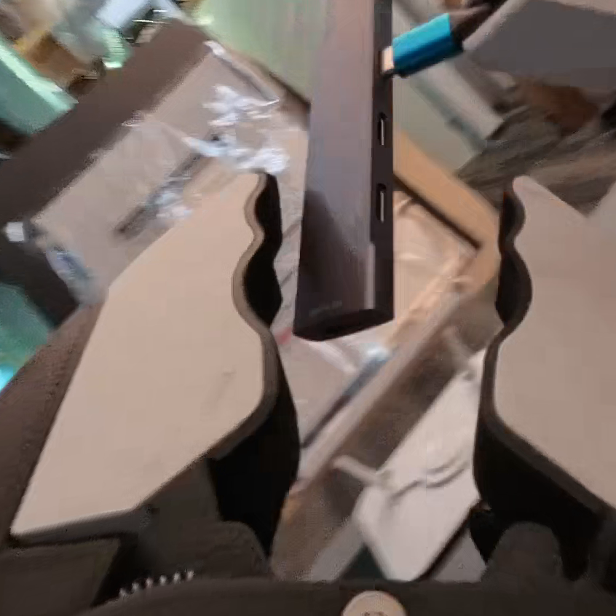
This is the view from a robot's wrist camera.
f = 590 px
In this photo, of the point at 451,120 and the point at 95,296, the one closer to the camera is the point at 95,296.
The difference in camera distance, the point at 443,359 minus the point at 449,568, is 1.00 meters.
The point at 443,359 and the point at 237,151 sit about 1.09 meters from each other.
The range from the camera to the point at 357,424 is 0.46 meters.
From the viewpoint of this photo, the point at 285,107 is 0.51 meters away.
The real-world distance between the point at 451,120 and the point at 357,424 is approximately 4.24 meters.
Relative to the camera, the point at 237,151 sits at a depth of 0.51 meters.
